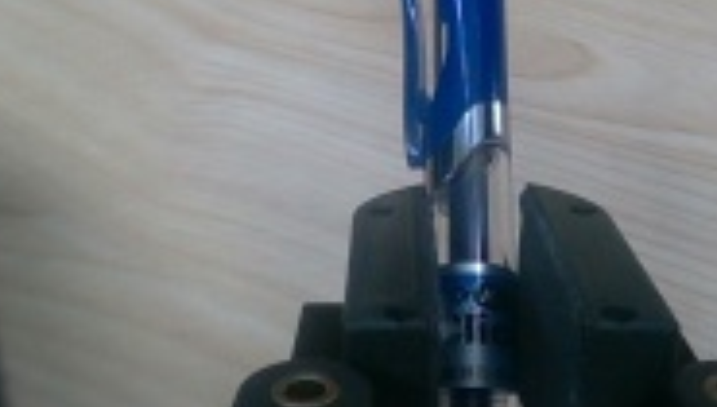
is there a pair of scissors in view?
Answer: No, there are no scissors in view.
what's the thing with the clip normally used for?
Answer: writing
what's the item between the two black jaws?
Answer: a blue and clear pen
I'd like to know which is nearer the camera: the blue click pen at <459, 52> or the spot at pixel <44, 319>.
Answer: That's the blue click pen at <459, 52>.
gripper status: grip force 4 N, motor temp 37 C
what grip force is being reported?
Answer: The reported grip force is 4 N.
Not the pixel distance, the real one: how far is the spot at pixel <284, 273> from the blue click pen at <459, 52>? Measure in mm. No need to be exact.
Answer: Close to 107 mm.
